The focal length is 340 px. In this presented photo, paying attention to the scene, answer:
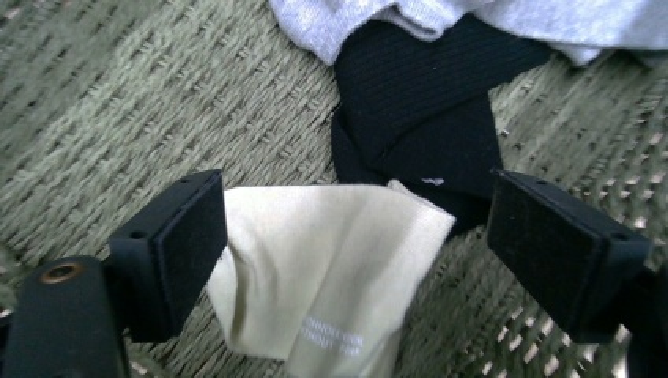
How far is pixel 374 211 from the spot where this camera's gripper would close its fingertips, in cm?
2.8

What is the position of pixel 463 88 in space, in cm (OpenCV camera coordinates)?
(5.7, -4.4, 15.1)

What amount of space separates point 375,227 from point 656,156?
0.402ft

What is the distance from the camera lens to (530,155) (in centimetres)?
16.7

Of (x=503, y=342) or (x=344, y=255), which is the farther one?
(x=503, y=342)

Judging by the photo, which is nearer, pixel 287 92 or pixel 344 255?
pixel 344 255

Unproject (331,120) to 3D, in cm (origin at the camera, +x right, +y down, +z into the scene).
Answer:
(-0.1, -3.1, 15.6)

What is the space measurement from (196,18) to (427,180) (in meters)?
0.13

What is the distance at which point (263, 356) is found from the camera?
151 mm

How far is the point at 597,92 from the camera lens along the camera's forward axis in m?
0.17

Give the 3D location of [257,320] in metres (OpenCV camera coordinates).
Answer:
(-0.033, 0.057, 0.148)

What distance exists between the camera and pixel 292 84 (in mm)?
162

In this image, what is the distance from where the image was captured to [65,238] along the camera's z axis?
0.15 m

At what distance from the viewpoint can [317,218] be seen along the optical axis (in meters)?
0.15

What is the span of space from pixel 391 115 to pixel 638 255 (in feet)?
0.33

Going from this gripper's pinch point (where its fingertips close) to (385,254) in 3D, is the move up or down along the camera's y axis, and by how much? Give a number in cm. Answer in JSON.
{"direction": "down", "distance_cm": 2.4}

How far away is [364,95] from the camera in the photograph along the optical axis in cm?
14.8

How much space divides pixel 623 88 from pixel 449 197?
0.11 meters

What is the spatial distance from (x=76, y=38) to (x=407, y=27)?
150 millimetres

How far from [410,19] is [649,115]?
12.7 cm

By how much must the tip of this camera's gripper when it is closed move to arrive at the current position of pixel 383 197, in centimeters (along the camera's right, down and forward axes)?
(1.0, 0.1, 2.7)

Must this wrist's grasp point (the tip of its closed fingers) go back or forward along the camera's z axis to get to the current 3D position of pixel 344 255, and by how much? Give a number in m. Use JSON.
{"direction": "forward", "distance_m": 0.027}

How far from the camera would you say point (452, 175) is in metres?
0.15

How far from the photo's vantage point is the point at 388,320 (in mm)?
132
